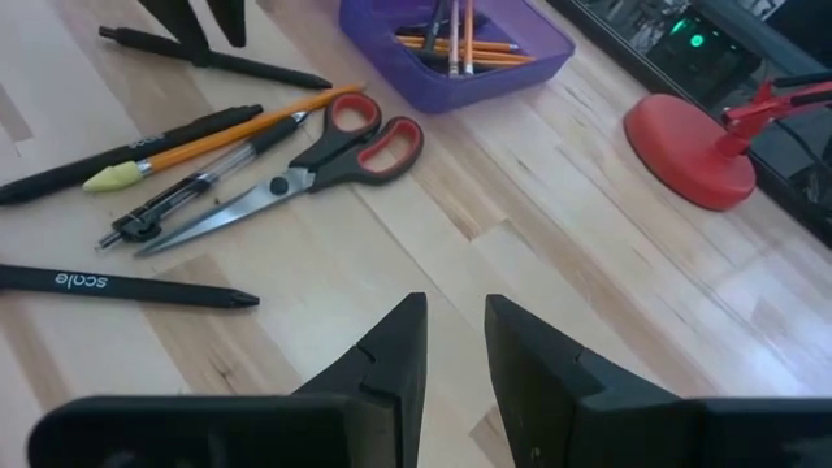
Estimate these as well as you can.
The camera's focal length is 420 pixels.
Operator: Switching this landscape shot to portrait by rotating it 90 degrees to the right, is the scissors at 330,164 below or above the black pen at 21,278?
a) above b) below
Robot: b)
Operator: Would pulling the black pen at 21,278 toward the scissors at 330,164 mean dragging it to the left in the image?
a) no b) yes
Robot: a)
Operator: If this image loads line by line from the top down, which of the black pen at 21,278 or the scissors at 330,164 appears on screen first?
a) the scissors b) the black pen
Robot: a)
